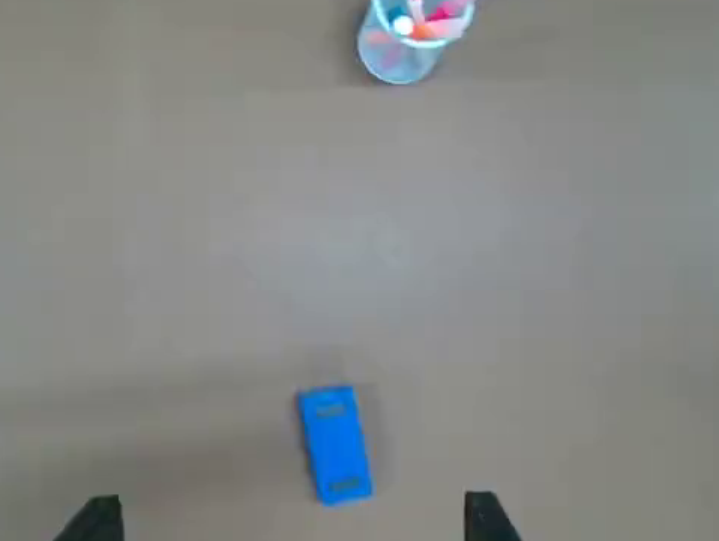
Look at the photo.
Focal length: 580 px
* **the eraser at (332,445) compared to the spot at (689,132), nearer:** the eraser at (332,445)
